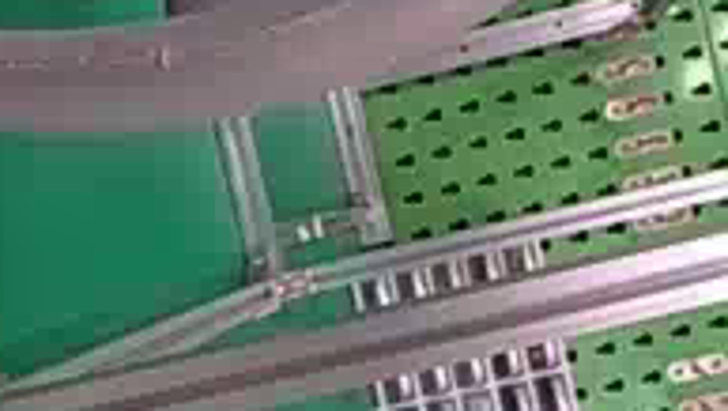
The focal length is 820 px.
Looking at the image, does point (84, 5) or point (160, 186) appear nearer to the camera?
point (84, 5)

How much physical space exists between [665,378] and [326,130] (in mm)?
543

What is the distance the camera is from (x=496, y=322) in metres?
0.242

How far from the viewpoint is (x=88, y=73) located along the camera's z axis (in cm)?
13.1

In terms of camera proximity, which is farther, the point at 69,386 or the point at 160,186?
the point at 160,186

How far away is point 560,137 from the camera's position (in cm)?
104.6

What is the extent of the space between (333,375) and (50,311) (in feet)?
0.621

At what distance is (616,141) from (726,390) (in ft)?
1.166

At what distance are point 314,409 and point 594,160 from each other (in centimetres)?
51.4

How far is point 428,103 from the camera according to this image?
1.075 meters

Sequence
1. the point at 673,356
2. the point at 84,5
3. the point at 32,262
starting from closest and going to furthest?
the point at 32,262 < the point at 84,5 < the point at 673,356

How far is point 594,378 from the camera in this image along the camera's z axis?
3.439 feet

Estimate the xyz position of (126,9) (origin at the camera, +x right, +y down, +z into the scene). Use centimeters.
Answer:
(-15.0, -12.6, 54.1)

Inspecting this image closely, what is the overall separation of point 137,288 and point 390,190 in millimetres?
643

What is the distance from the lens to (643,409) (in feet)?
3.406

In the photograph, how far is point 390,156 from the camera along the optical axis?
3.564 ft

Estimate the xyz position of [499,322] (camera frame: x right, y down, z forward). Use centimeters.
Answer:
(4.1, 3.5, 24.2)

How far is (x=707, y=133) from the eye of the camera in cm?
101.1

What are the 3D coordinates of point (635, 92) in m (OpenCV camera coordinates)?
(0.356, -0.148, 1.026)

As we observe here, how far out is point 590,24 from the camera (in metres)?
0.999

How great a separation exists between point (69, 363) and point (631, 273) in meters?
0.238

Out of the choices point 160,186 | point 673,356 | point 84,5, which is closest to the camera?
point 84,5

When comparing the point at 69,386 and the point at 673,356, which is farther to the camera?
the point at 673,356
